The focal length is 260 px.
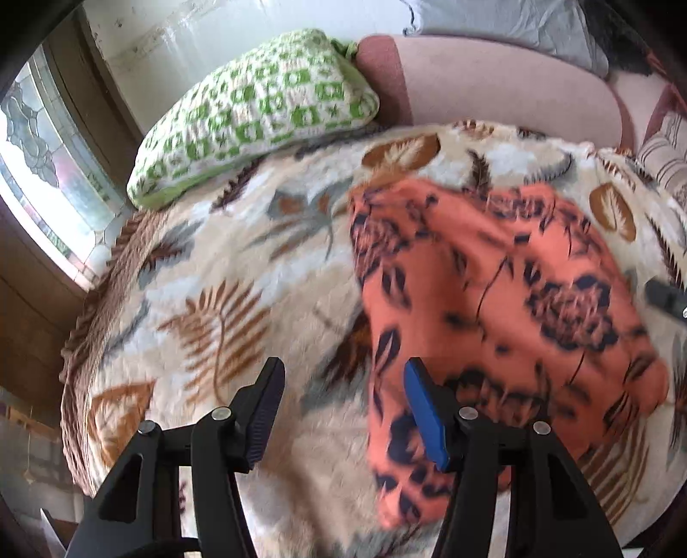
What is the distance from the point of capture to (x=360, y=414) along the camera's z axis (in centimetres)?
16.9

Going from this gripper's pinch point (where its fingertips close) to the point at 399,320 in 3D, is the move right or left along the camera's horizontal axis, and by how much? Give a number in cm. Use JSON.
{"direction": "right", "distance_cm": 3.3}

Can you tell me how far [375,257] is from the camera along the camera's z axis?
183 mm

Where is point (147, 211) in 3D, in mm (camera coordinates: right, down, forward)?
(-429, -183, 440)

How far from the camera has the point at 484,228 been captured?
0.635 feet

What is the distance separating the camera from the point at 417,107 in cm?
42.1

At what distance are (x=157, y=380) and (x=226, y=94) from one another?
0.45 metres

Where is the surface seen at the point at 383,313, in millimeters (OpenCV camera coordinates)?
(24, 11, 154)

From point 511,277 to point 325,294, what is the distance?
0.16 meters

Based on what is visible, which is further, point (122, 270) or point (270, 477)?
point (122, 270)

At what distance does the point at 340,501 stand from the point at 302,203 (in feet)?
1.05

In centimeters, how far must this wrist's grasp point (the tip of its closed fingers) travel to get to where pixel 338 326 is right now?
8.5

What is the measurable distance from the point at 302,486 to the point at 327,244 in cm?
22.3

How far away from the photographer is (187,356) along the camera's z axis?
22.2cm

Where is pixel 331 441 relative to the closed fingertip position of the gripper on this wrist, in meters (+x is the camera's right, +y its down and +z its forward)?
(-0.007, 0.064, 0.029)

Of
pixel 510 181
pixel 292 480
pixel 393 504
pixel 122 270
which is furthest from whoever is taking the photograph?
pixel 122 270

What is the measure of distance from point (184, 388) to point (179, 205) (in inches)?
14.55

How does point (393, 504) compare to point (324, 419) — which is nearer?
point (393, 504)

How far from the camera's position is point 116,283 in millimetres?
335

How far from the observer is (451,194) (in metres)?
0.22

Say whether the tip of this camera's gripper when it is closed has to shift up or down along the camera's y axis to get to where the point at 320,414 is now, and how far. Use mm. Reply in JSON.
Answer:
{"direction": "down", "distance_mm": 50}

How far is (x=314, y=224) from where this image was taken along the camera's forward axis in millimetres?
295

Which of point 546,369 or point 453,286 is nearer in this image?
point 546,369

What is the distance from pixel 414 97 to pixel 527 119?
0.849 feet

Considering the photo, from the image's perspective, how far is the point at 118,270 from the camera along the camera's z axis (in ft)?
1.16

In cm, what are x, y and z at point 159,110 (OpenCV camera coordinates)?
(-68.3, -69.0, 62.1)

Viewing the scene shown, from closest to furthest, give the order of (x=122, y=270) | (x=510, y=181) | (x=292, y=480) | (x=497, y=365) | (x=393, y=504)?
1. (x=393, y=504)
2. (x=497, y=365)
3. (x=292, y=480)
4. (x=510, y=181)
5. (x=122, y=270)
